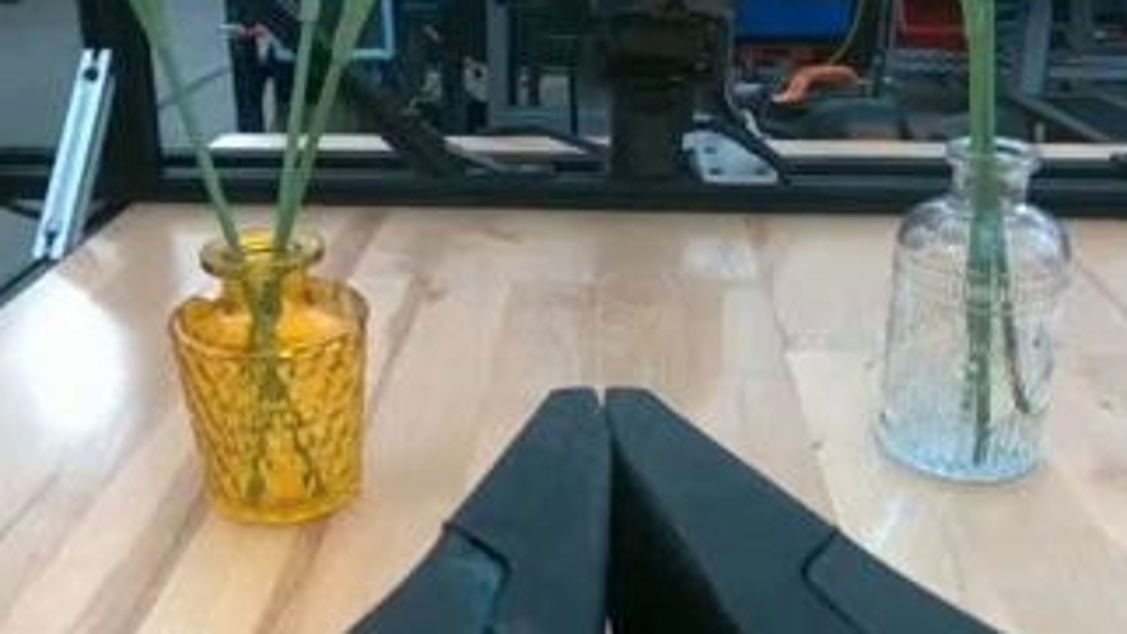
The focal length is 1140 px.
If something struck the yellow vase on its right as seen in the photo, would the yellow vase move toward the middle or the edge of the frame?
1) the edge 2) the middle
Answer: 1)
Should a rope on the yellow vase be pulled rightwards to centre it in the frame?
1) no 2) yes
Answer: 2)
